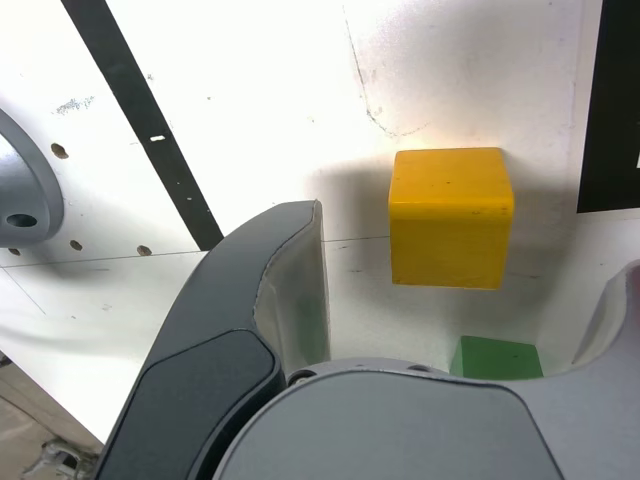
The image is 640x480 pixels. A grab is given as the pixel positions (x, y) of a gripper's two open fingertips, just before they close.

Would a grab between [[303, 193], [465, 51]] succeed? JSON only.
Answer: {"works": false, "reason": "slips"}

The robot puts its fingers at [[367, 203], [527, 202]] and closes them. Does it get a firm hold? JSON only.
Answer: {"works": true}

